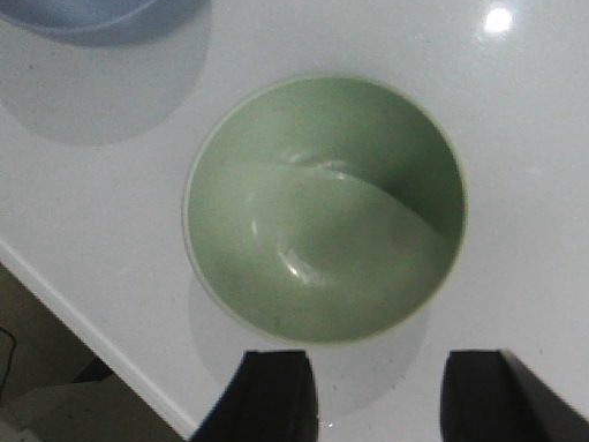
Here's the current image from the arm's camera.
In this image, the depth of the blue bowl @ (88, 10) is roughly 13 in.
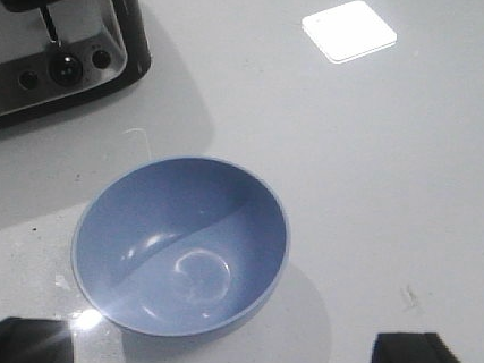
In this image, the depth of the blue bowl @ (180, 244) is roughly 16 in.
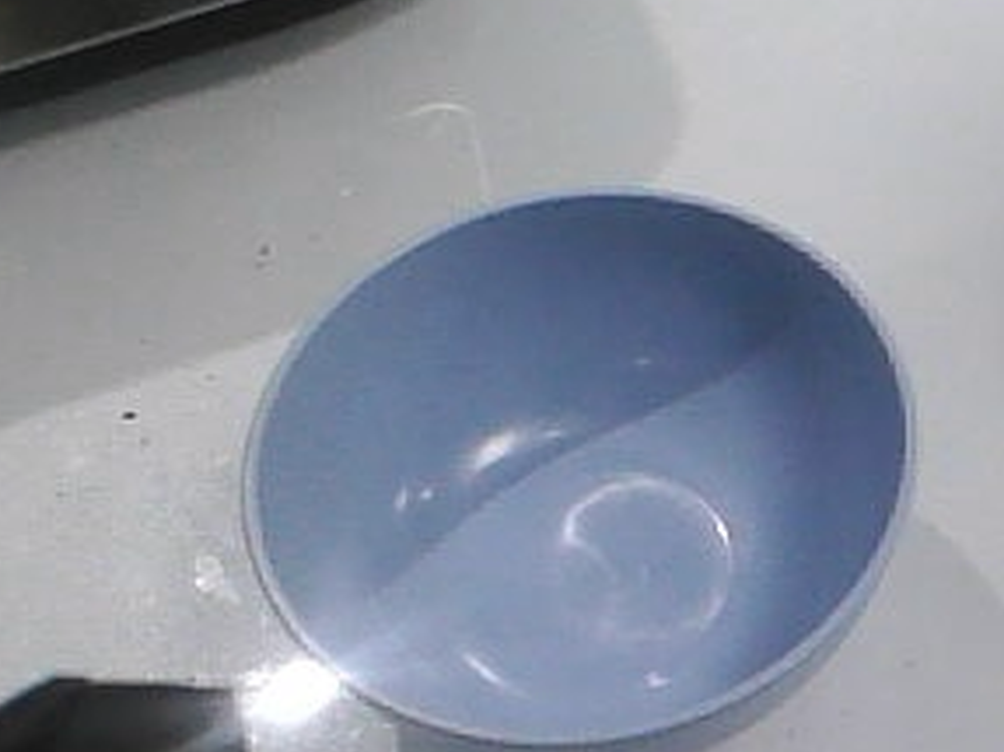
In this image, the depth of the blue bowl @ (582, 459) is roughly 16 in.
